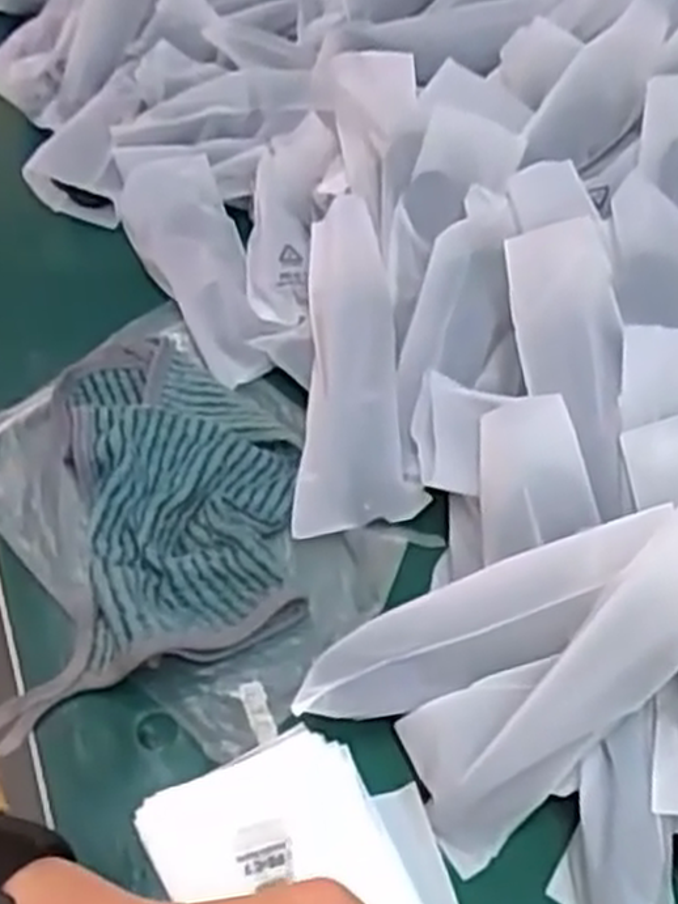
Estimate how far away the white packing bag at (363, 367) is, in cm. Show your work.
Endpoints: (359, 197), (338, 532)
Actual span ≈ 15.4 cm
Apparent span = √((359 − 338)² + (532 − 197)²) = 336 px
Focal length ≈ 1050 px
Depth = focal length × actual span / apparent span = 1050 × 15.4 / 336 = 48.1 cm
